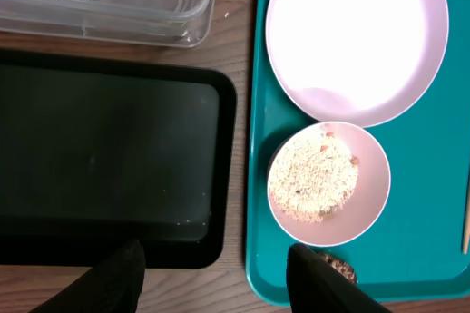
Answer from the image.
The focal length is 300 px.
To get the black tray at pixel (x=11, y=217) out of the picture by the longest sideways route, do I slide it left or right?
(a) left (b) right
(b)
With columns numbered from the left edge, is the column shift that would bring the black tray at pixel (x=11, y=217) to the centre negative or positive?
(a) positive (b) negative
(a)
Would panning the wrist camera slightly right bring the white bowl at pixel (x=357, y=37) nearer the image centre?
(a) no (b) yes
(b)
